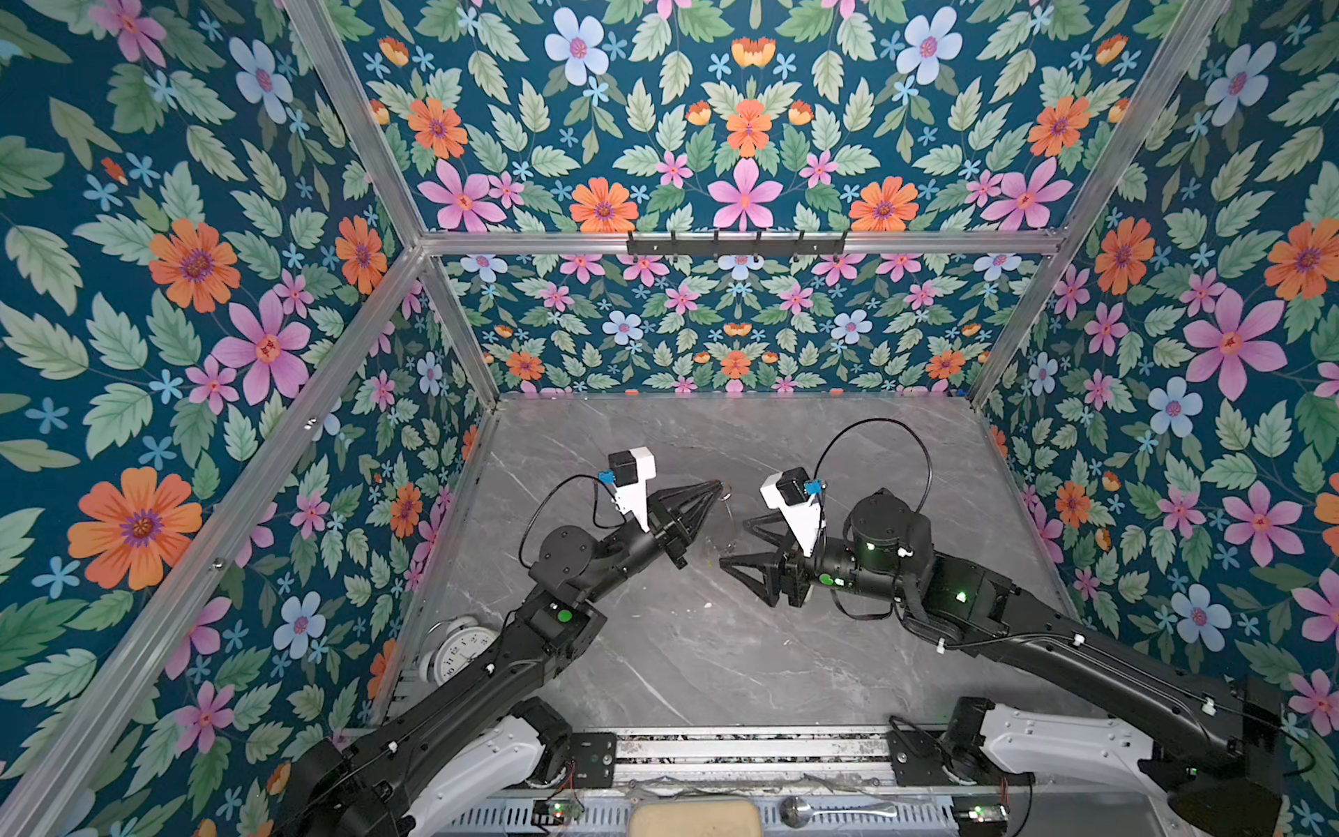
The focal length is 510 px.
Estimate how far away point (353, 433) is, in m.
0.817
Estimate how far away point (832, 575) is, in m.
0.553
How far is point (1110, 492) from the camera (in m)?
0.877
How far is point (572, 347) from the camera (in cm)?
116.0
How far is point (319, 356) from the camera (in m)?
0.739
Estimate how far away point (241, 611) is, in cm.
62.4
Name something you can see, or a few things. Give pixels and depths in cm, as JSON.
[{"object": "aluminium frame bar", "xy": [251, 503], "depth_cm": 59.3}, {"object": "aluminium frame horizontal bar back", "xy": [432, 245], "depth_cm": 94.5}, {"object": "black hook rack", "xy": [760, 246], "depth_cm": 94.0}]
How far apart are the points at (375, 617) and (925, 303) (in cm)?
120.2
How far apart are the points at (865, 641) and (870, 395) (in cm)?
62.1
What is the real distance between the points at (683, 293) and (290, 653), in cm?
86.9
